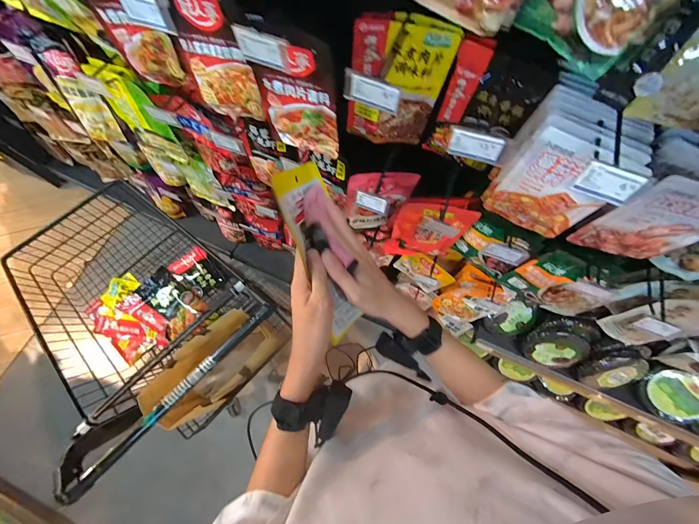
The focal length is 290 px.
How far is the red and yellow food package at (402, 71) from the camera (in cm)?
55.2
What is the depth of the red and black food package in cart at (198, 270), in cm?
91.4
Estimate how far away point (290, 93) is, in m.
0.529
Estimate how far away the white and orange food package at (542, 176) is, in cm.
50.6
